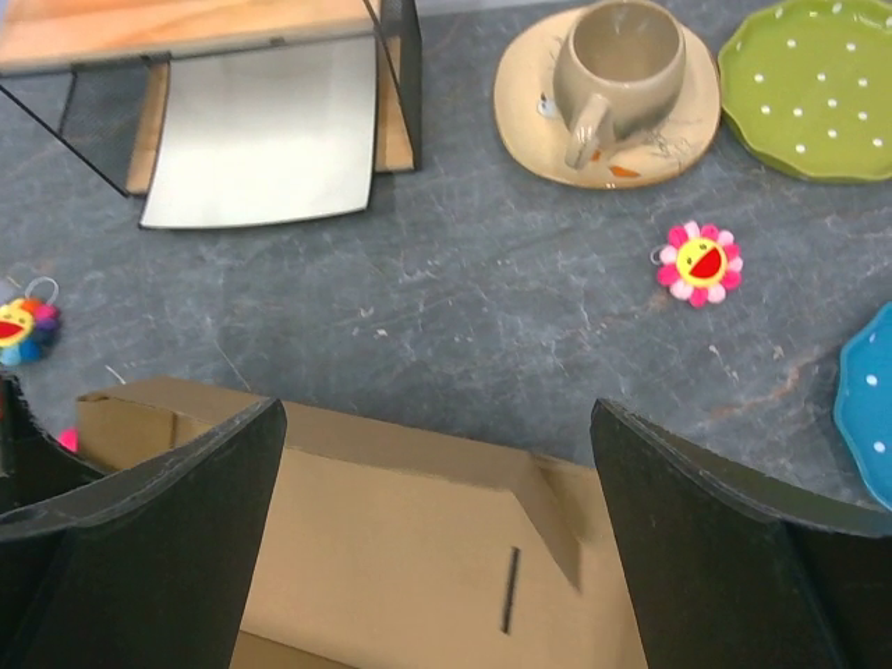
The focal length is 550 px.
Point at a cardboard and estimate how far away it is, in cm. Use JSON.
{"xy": [420, 549], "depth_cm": 34.1}
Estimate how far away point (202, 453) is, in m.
0.10
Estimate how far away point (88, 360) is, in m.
0.49
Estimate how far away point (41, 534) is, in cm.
6.2
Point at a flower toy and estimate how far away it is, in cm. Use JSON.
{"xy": [701, 261], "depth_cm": 42.7}
